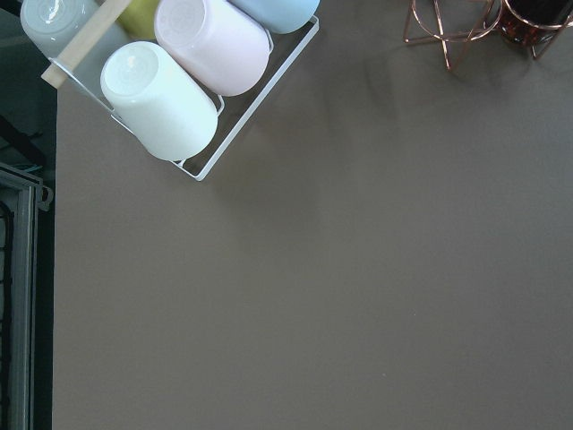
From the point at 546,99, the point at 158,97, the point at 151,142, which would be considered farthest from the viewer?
the point at 546,99

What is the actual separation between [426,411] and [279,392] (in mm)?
139

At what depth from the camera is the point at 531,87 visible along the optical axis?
0.439 m

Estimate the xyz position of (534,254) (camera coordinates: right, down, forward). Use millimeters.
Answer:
(242, 36, 405)

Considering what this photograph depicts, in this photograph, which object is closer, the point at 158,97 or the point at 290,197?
the point at 158,97

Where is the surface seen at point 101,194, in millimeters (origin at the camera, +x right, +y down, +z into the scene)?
(-209, -25, 469)

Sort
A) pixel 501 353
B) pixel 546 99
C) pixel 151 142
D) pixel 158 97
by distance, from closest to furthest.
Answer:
pixel 158 97 → pixel 151 142 → pixel 501 353 → pixel 546 99

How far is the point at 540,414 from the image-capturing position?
376 mm

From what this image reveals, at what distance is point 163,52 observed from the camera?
0.313 meters

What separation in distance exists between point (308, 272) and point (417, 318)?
0.115 metres

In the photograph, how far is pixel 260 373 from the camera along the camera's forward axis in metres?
0.412

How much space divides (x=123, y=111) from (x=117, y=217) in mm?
176

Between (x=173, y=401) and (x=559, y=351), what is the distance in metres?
0.372

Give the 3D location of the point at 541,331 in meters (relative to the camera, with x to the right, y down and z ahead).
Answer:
(0.239, 0.107, 0.391)

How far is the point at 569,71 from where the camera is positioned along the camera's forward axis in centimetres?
43.7

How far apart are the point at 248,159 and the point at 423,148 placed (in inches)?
7.38

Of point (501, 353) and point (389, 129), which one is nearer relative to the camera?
point (501, 353)

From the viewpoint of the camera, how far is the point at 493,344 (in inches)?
15.48

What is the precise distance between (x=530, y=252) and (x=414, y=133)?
16.4 centimetres

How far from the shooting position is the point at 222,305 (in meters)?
0.429

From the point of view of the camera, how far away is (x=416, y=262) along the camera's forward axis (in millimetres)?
416

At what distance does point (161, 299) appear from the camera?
43.8 centimetres
